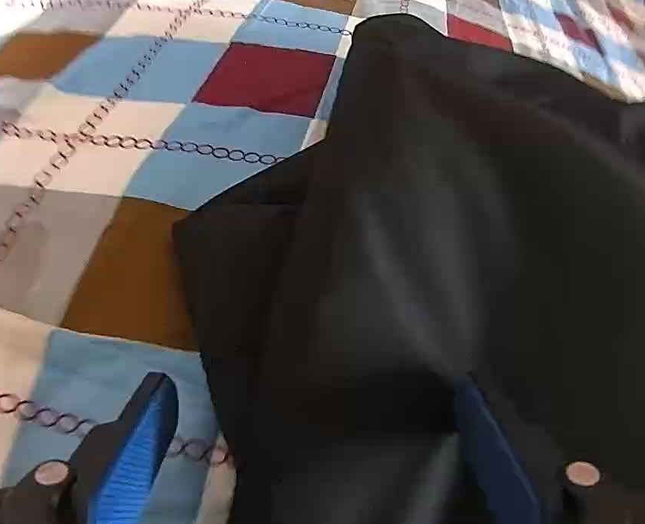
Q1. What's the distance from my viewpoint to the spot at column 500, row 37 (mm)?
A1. 395 millimeters.

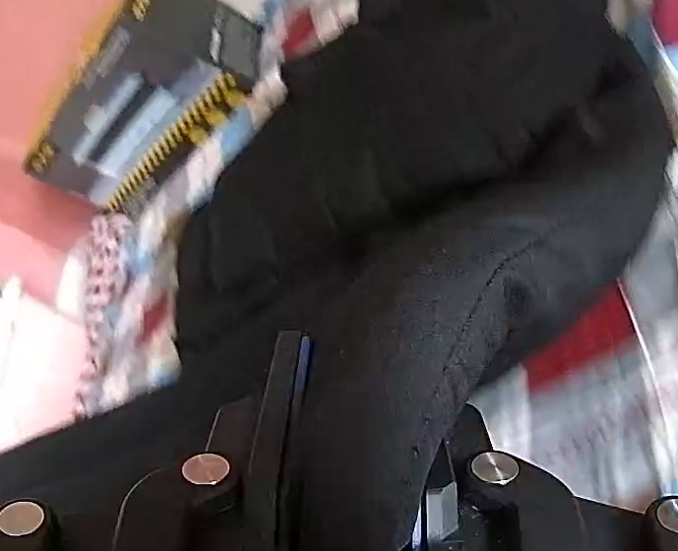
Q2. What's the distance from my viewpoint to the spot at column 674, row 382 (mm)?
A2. 260 millimeters.

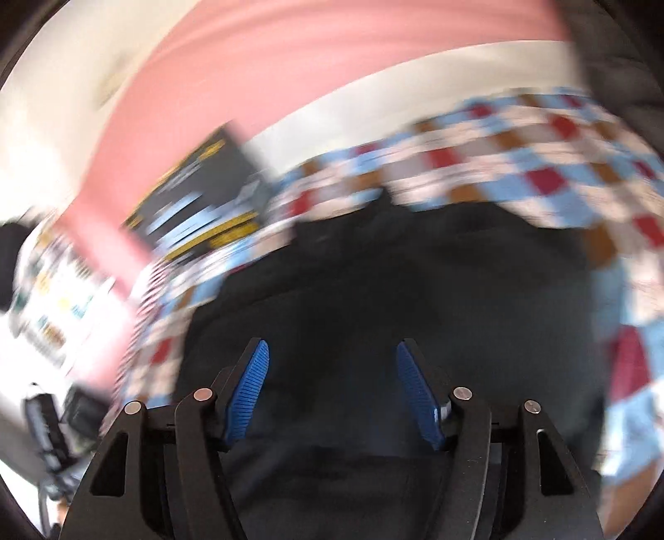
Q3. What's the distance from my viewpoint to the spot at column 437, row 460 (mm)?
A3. 137 millimeters.

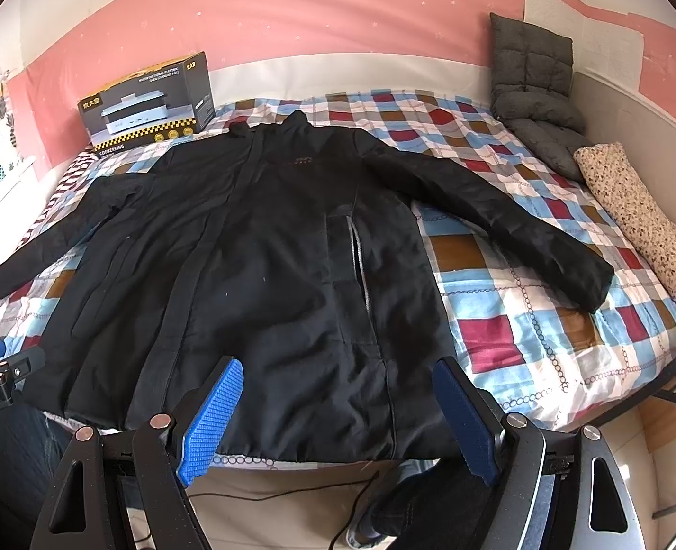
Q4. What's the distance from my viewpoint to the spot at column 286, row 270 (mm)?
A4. 299 millimeters.

